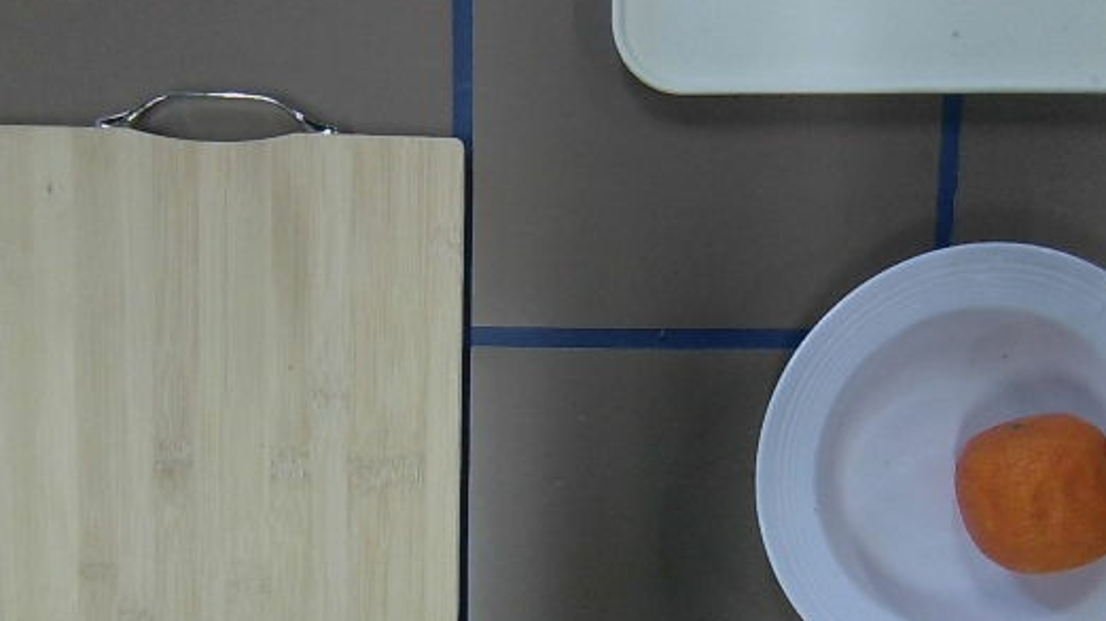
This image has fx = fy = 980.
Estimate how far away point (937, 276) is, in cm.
46.4
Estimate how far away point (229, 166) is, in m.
0.475
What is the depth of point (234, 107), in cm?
47.9
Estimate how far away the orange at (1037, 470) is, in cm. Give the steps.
Real size ~ 7.2 cm
Endpoints: (1022, 418), (1065, 568)
Apparent size = sqrt((1065 - 1022)**2 + (568 - 418)**2) = 156 px
Distance = focal length * real size / apparent size = 980 * 7.2 / 156 = 45.2 cm
